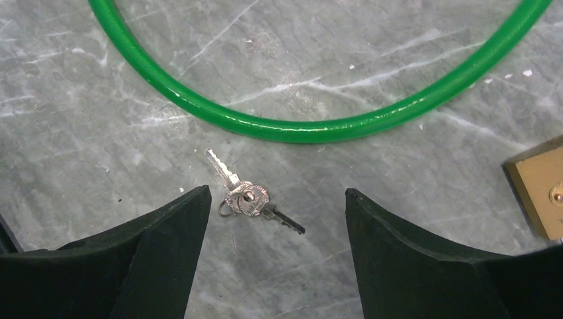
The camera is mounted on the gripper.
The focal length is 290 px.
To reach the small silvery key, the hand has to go left.
